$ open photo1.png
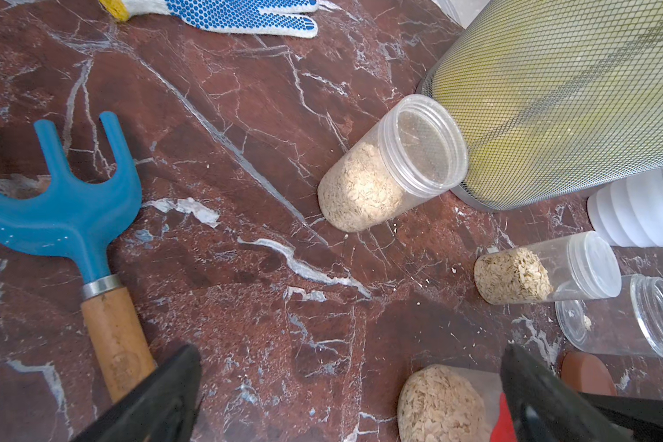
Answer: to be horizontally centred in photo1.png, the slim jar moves left.
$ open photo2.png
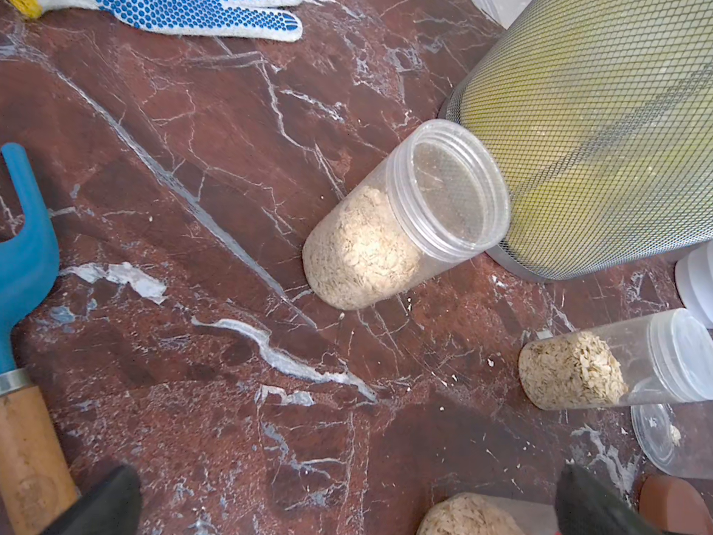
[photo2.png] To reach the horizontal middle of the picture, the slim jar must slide left.
